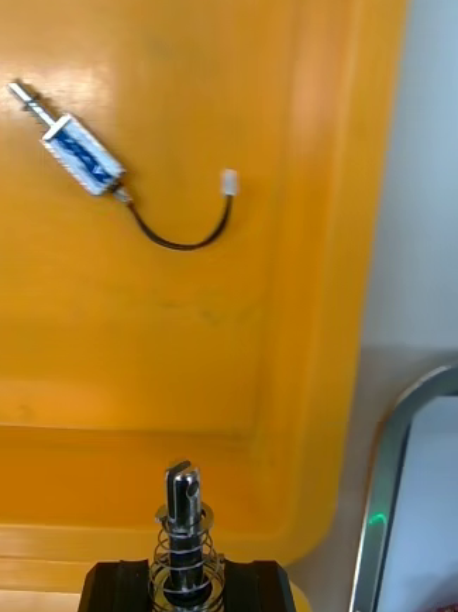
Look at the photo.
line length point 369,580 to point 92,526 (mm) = 156
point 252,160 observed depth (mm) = 230
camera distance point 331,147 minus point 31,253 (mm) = -63
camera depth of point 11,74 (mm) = 214
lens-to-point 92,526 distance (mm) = 197
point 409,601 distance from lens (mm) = 294
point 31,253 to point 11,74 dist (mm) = 72
